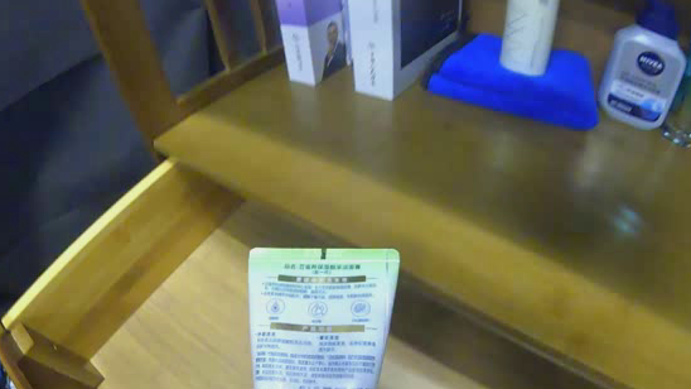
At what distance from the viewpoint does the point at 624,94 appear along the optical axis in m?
0.27

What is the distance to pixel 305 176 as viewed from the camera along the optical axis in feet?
0.84

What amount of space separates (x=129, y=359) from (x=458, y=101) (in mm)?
358

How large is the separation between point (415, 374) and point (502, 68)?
0.939ft

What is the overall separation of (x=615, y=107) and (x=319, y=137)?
0.815ft

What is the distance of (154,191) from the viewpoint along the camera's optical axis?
296mm

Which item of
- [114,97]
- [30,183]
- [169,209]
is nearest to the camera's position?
[169,209]

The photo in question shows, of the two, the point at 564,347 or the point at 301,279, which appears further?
the point at 564,347

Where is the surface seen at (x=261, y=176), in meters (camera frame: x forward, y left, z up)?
(0.261, 0.053, 0.014)

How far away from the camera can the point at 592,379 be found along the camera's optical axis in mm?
150

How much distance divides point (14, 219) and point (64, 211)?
12.0 centimetres

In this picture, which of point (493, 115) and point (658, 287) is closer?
point (658, 287)

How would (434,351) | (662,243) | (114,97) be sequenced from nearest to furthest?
(662,243) < (434,351) < (114,97)

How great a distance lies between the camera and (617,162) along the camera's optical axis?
257 millimetres

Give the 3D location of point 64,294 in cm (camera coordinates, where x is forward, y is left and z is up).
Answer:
(24.2, 20.4, -7.5)

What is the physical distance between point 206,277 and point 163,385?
116mm

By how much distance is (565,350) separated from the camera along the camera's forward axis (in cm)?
15.6

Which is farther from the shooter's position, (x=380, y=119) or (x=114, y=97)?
(x=114, y=97)

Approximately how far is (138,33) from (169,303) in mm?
253

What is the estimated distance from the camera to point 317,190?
24.7cm

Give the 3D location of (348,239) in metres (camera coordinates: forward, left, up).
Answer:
(0.216, -0.002, -0.027)

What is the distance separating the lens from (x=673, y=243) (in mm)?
198

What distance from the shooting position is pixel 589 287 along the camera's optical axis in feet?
0.59
